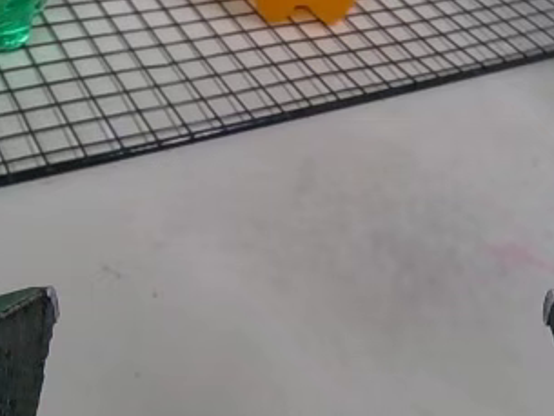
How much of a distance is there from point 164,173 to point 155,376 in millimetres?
76

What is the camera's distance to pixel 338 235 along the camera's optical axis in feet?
0.74

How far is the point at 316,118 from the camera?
10.46 inches

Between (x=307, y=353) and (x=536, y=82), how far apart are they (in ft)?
0.58

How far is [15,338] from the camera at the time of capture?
0.281 feet

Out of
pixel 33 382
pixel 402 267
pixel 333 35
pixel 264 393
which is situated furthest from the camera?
pixel 333 35

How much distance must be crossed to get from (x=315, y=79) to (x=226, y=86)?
0.120ft

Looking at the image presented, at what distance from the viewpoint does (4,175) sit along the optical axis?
21.7cm

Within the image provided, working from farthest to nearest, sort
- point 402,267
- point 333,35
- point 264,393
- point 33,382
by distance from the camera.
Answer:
point 333,35
point 402,267
point 264,393
point 33,382

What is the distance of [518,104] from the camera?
296 mm

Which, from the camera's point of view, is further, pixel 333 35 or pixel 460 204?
pixel 333 35

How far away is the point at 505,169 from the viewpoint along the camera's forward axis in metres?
0.27

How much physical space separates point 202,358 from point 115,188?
0.219 ft

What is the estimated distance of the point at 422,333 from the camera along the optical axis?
0.672 feet

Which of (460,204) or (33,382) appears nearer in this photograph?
(33,382)

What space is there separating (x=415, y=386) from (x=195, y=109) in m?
0.12

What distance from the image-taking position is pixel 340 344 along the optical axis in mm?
197

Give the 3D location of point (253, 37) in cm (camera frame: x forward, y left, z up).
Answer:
(29.8, 1.0, 6.9)

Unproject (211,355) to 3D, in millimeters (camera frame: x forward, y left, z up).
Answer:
(186, 17, -39)

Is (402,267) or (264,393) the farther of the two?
(402,267)

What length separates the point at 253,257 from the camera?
0.21 metres

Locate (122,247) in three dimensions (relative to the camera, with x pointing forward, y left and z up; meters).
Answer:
(0.206, 0.045, -0.012)

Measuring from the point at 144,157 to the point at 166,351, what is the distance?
0.248 feet
